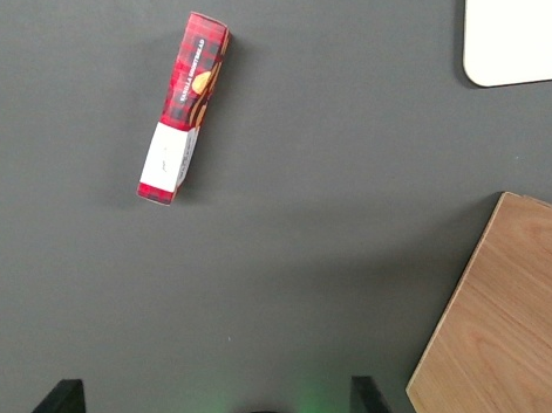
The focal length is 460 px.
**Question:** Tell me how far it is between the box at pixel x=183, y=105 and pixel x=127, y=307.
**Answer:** about 33.7 cm

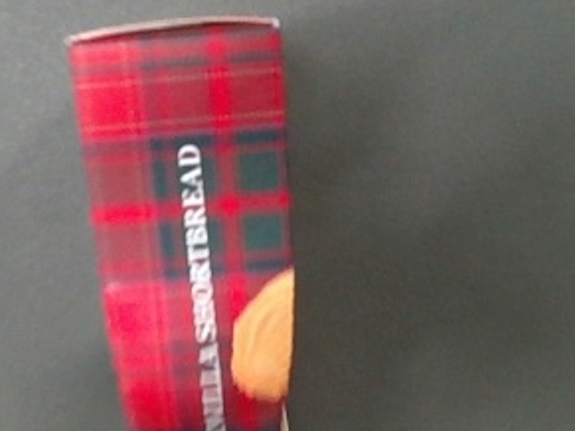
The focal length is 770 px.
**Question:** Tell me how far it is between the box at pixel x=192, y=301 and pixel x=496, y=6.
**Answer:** about 15.2 cm

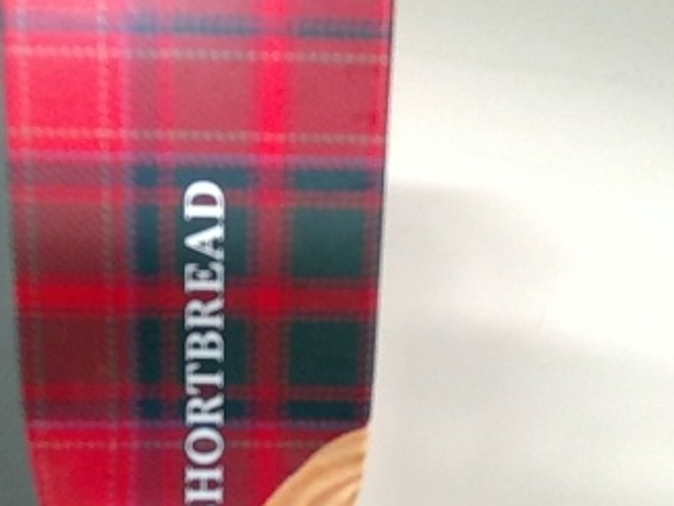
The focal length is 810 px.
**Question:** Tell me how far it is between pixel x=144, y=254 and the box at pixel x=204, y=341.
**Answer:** about 1.2 cm

